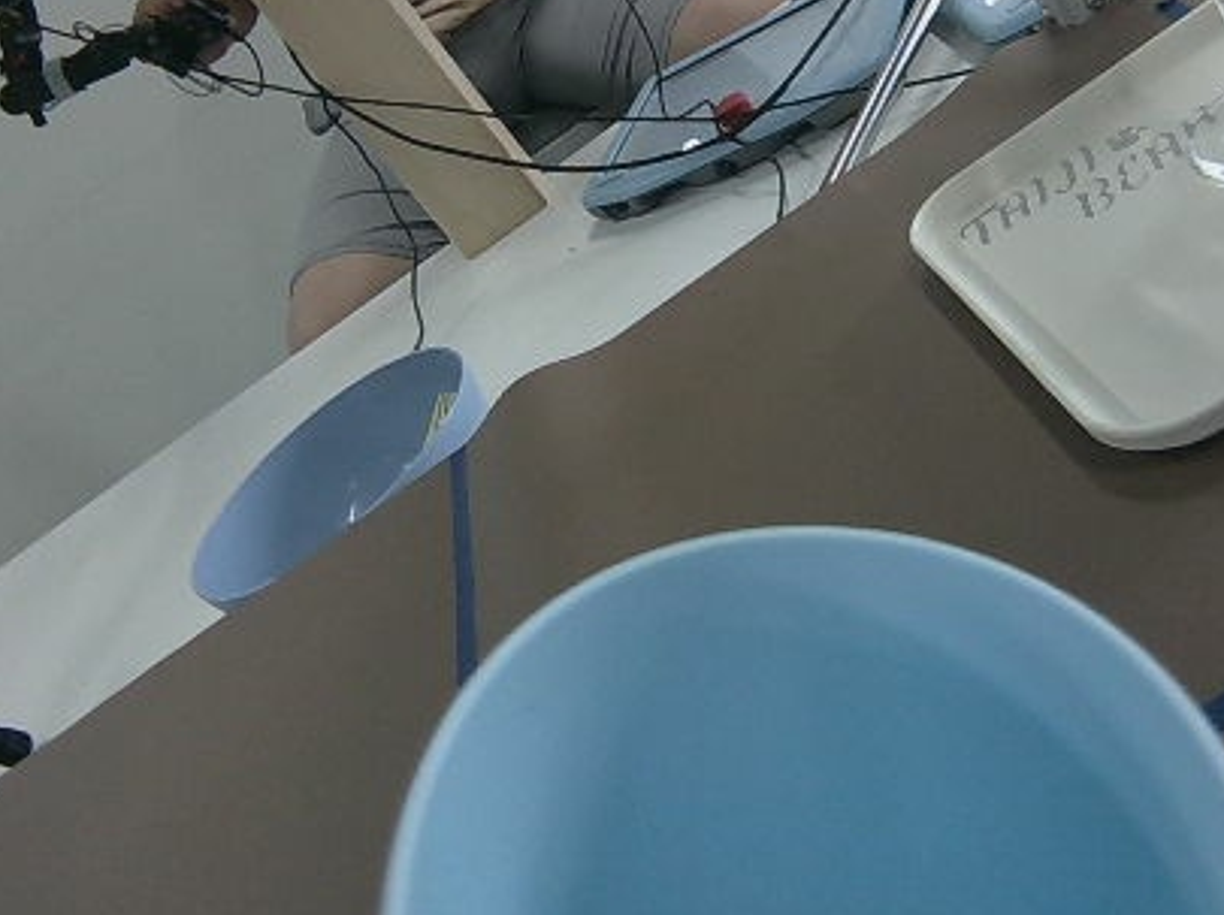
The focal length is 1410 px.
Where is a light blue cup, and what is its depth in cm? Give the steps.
Location: (406, 415)
Edge pixels: (194, 567), (467, 372)
Size in the image = sqrt((467 - 194)**2 + (567 - 372)**2) = 335 px
True size ~ 19.2 cm
Distance from the camera = focal length * true size / size in the image = 1410 * 19.2 / 335 = 80.8 cm
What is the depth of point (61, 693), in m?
1.05
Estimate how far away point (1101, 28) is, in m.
0.65
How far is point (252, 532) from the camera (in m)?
0.85
